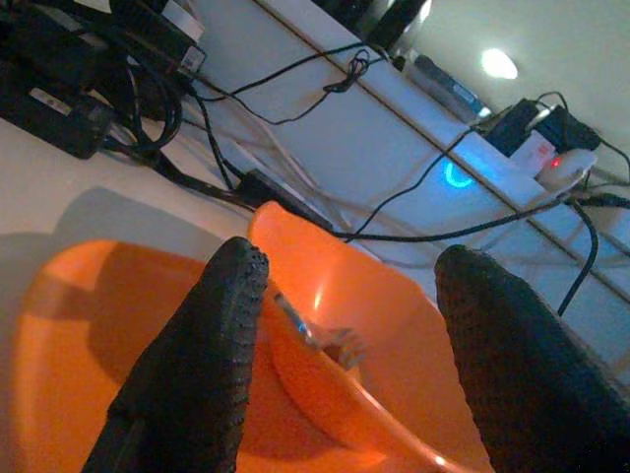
(1) Pixel x=388, y=224 from pixel x=244, y=256, distance, in mm? Format: JSON
Solution: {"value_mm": 441}
(2) Range to pixel x=94, y=368, in mm? Format: JSON
Solution: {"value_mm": 141}
(3) how far away is pixel x=518, y=343 from the camera in this shot
Give it in mm. Format: JSON
Solution: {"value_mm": 67}
